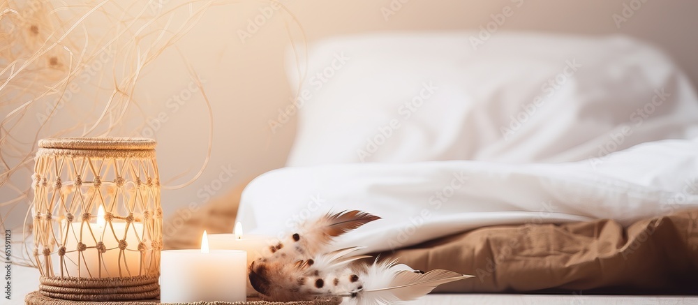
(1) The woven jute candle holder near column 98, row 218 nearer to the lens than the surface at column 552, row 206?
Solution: Yes.
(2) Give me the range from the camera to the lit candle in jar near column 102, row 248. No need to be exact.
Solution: Maybe 91 cm.
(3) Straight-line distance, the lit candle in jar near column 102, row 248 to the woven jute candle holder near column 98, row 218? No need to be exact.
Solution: Straight line: 5 cm.
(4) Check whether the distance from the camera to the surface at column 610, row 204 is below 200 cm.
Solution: Yes.
